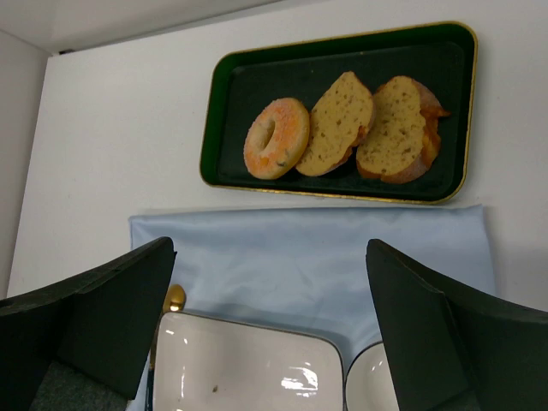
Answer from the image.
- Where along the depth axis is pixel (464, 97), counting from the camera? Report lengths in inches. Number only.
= 12.7
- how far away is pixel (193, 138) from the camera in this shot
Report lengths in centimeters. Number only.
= 48.8
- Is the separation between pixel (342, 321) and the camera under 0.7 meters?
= yes
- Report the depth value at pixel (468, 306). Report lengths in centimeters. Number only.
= 7.4
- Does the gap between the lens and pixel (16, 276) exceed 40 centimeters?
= yes
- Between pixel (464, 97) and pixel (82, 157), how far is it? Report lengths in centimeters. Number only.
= 60.9
